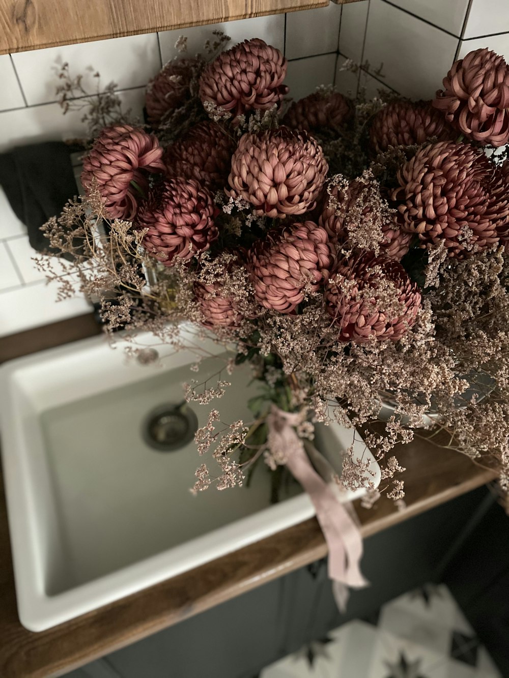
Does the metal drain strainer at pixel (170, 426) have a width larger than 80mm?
yep
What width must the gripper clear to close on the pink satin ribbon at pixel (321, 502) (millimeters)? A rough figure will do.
35
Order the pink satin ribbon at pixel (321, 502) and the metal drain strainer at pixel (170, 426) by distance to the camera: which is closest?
pink satin ribbon
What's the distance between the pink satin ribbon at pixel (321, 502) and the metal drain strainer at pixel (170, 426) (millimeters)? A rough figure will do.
351
